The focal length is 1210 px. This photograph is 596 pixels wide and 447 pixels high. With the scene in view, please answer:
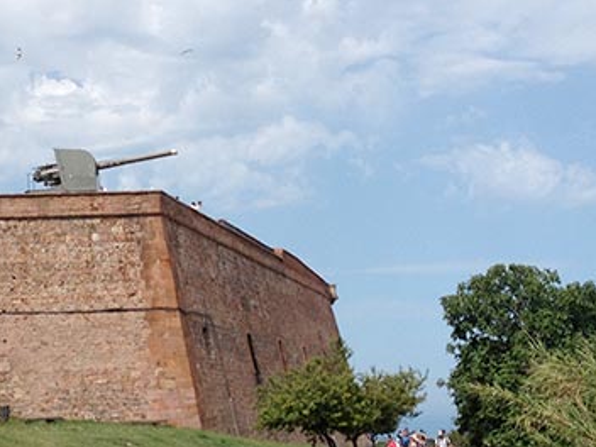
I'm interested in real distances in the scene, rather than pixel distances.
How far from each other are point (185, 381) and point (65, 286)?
3.70m

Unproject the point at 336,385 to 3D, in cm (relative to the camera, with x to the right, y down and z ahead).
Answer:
(81, 353, 2669)

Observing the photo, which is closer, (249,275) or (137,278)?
(137,278)

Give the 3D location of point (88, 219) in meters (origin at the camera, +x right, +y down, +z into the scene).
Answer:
(-5.16, -0.10, 29.57)

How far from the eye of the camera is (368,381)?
28.5 meters

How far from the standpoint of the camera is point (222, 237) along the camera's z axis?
117 feet

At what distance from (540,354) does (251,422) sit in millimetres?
16575

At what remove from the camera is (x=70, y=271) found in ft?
95.2

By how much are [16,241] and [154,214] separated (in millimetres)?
3496

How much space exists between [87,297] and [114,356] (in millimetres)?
1592

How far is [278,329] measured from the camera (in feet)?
133

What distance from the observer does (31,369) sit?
2823 cm

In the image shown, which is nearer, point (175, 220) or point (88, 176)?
point (175, 220)

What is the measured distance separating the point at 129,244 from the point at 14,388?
4500 millimetres

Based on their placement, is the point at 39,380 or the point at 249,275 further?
the point at 249,275

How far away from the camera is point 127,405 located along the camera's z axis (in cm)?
2836

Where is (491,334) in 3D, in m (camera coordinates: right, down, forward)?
(4.32, 2.49, 27.85)

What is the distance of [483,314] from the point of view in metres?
27.9

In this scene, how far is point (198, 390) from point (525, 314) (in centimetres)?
782

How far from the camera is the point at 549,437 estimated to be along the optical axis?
15.8 metres

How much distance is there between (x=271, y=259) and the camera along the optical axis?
41986 mm
